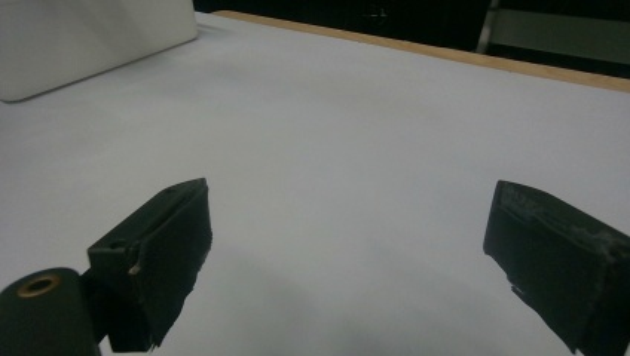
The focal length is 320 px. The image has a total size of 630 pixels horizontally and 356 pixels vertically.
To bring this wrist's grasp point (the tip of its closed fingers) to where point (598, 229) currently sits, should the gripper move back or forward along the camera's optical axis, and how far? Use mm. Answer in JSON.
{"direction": "back", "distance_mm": 48}

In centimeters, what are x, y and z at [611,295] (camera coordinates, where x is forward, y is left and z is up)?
(5.9, -5.5, -2.2)

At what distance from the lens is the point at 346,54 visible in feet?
1.390

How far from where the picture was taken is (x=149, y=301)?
62 millimetres

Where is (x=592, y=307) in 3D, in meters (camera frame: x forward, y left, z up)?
(0.061, -0.053, -0.024)

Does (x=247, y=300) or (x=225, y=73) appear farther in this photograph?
(x=225, y=73)

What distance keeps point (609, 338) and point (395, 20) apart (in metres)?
1.872

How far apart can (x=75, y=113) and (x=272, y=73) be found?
0.212m

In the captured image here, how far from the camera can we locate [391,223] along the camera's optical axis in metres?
0.207

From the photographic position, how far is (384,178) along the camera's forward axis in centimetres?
24.0

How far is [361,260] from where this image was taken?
187 mm

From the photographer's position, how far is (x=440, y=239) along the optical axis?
19.7 centimetres

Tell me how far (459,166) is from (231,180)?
0.175 meters

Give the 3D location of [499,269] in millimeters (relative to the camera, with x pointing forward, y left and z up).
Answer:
(180, -105, -51)

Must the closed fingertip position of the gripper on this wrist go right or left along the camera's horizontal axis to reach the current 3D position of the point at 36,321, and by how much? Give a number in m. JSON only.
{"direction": "left", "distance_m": 0.052}

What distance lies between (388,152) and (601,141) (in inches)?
7.02

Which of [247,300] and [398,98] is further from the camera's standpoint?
[398,98]

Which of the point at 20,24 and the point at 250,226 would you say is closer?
the point at 250,226

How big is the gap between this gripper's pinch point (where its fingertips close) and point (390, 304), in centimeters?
8.5

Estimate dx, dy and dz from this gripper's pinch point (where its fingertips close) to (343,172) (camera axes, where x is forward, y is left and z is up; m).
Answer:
(0.134, -0.014, 0.013)

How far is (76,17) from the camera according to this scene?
0.352 m

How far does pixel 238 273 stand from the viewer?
0.184 m

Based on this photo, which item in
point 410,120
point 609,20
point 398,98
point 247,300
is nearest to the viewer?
point 247,300

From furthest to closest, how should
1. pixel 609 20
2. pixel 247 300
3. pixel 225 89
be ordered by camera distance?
1. pixel 609 20
2. pixel 225 89
3. pixel 247 300

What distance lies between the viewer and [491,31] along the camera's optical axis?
147.4 centimetres

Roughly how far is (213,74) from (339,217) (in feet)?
0.886

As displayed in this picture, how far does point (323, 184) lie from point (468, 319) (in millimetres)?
123
